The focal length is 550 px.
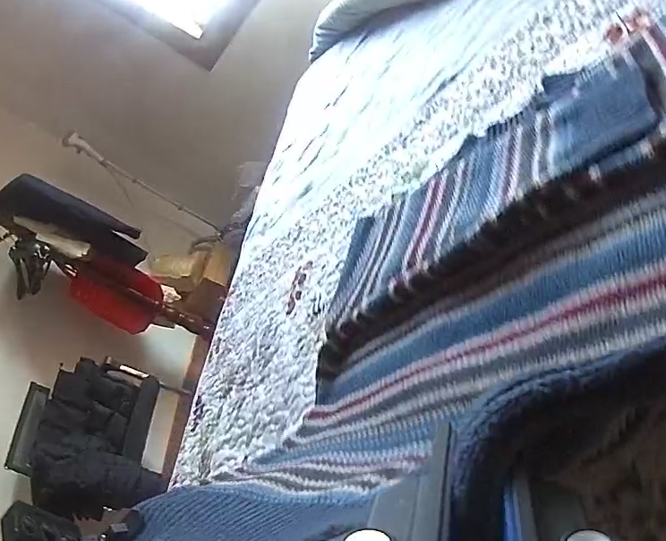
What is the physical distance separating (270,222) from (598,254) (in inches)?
40.22

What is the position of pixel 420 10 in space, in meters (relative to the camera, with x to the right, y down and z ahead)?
(0.174, -0.614, 1.185)

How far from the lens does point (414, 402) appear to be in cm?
43.7

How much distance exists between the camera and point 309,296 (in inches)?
32.84

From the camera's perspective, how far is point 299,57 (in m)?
2.373

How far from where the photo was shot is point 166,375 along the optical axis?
2693mm

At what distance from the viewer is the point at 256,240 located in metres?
1.335

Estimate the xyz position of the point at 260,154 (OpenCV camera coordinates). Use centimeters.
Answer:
(-39.2, -59.8, 282.6)

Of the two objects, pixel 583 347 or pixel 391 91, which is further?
pixel 391 91

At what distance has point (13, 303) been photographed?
2.376 meters

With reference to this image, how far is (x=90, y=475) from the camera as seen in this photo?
1778mm

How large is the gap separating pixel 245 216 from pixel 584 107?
2.384 meters

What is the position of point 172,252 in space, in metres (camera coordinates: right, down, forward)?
(-0.933, -0.112, 3.078)

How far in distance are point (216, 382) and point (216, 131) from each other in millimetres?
1979

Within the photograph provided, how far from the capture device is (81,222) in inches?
89.02

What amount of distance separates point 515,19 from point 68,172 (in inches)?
105.54

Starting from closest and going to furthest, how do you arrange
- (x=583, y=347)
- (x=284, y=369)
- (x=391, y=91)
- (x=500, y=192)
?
(x=583, y=347) → (x=500, y=192) → (x=284, y=369) → (x=391, y=91)

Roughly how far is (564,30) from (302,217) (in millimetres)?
661

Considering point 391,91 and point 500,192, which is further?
point 391,91

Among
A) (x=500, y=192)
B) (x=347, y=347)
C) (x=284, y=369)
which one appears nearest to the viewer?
(x=500, y=192)

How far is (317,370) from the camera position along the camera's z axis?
0.618 meters

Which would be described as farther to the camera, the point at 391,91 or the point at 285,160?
the point at 285,160

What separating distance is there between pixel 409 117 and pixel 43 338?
223.0 centimetres
